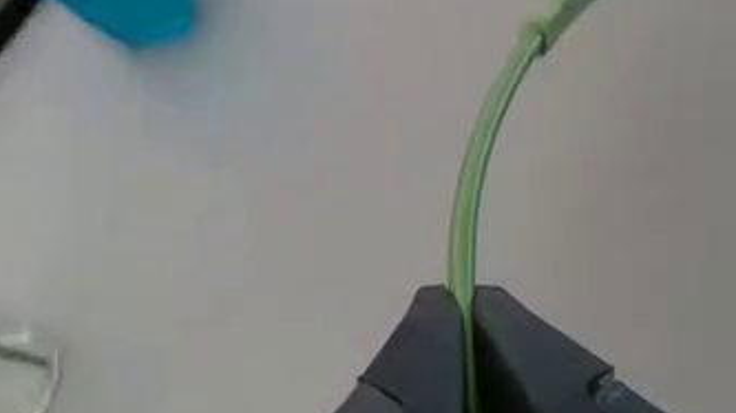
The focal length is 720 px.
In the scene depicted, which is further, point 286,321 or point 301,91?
point 301,91

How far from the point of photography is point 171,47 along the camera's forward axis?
392mm

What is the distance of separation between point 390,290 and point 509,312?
7.95 inches

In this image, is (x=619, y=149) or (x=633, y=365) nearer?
(x=633, y=365)

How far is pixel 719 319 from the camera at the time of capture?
0.257 metres

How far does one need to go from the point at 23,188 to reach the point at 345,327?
7.52 inches

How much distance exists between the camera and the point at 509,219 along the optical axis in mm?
296

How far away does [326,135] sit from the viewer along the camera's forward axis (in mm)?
339

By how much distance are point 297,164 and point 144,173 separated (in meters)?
0.078

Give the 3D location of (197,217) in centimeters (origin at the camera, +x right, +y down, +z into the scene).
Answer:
(-7.8, 0.5, 33.3)

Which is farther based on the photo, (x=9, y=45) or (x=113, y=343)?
(x=9, y=45)

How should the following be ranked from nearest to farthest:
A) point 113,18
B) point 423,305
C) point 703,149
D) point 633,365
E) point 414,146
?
point 423,305
point 633,365
point 703,149
point 414,146
point 113,18

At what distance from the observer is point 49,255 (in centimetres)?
34.1

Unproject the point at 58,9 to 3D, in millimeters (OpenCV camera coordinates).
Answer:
(-184, -117, 430)

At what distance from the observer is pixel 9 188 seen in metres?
0.368

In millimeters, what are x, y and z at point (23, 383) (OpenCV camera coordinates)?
(-146, 75, 308)

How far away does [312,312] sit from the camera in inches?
11.65

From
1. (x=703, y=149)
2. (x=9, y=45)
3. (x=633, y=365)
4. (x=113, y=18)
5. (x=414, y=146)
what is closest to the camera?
(x=633, y=365)

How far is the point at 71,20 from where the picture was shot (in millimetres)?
423

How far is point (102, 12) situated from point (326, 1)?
11.3 centimetres

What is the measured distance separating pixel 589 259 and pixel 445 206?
0.063 m

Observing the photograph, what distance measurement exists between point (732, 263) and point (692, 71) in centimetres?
9.3

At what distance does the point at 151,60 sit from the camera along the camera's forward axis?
0.391 meters
